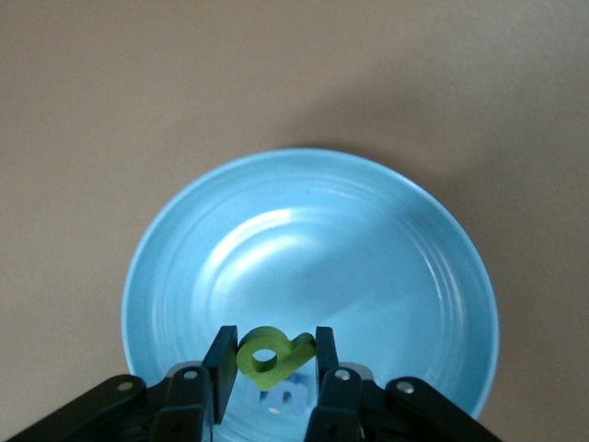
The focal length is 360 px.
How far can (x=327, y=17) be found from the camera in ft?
0.620

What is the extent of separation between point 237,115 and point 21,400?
9.61 inches

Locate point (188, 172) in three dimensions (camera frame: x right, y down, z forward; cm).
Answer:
(-6.4, -3.1, 20.9)

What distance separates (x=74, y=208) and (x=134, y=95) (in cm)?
8.0

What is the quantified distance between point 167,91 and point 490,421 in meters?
0.272

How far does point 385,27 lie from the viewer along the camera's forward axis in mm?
187

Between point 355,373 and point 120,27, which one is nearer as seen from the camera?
point 355,373

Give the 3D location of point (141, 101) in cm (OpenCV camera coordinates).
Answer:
(-9.1, -7.2, 20.6)

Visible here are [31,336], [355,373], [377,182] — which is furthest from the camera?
[31,336]

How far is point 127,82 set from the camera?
205 mm

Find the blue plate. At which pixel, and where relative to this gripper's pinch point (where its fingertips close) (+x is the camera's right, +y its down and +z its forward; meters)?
(368,239), offset (0.050, -0.054, 0.035)

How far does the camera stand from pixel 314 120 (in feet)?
0.648

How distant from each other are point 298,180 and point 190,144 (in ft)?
0.223

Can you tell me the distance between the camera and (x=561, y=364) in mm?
203

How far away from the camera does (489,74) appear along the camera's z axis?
185 millimetres

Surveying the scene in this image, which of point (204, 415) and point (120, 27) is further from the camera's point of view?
point (120, 27)

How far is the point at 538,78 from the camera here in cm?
18.3

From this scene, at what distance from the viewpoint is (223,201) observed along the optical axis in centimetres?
19.7
